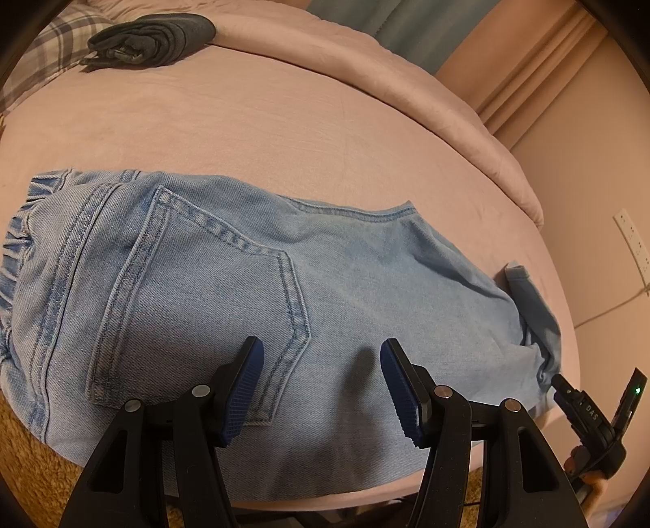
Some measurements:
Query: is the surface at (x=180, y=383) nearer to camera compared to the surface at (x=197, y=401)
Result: no
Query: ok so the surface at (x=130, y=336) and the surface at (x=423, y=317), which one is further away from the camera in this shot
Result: Of the surface at (x=130, y=336) and the surface at (x=423, y=317), the one farther from the camera is the surface at (x=423, y=317).
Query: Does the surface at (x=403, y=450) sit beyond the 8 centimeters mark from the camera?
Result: yes
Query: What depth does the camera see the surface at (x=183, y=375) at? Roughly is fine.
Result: The camera is separated from the surface at (x=183, y=375) by 10 centimeters.
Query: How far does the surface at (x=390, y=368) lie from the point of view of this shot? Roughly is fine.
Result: The camera depth at the surface at (x=390, y=368) is 10 centimeters.
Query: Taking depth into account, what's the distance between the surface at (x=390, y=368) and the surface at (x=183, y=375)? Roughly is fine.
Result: The distance of the surface at (x=390, y=368) from the surface at (x=183, y=375) is about 9 centimeters.
